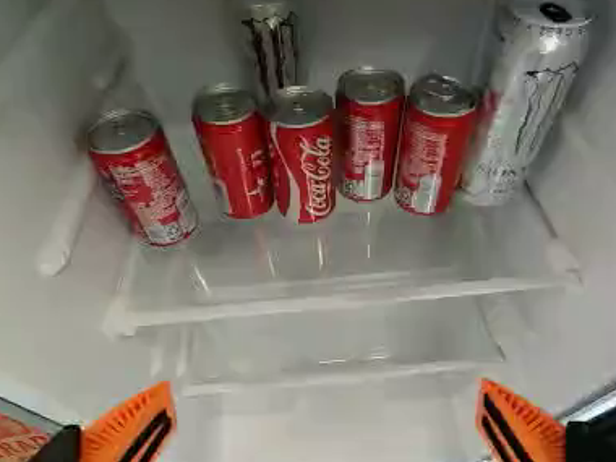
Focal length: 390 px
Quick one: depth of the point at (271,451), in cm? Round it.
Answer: 56 centimeters
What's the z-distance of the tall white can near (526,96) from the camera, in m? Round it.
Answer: 0.30 meters
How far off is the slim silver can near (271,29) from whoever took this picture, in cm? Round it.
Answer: 36 centimeters
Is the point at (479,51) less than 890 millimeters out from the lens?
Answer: Yes
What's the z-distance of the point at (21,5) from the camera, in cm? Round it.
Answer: 28 centimeters
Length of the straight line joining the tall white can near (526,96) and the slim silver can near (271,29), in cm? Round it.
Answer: 21 centimeters
